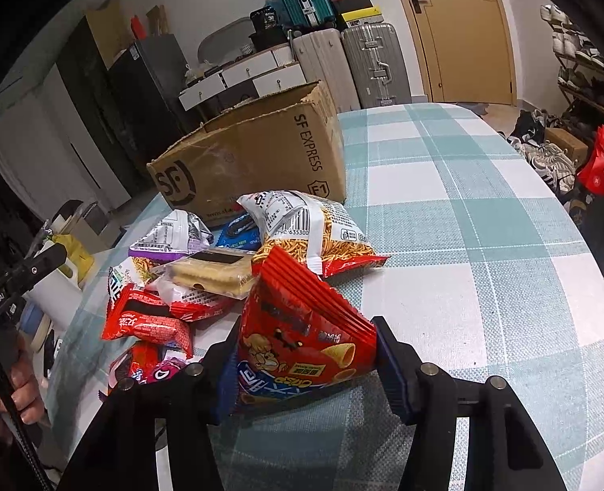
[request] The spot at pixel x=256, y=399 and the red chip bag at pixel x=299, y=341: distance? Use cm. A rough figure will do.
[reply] 4
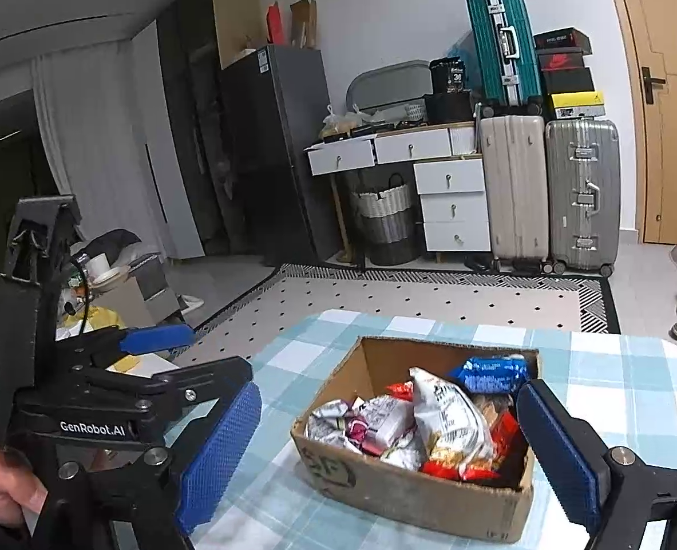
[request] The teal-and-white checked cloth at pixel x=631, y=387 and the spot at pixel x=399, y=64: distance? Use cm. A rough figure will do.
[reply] 205
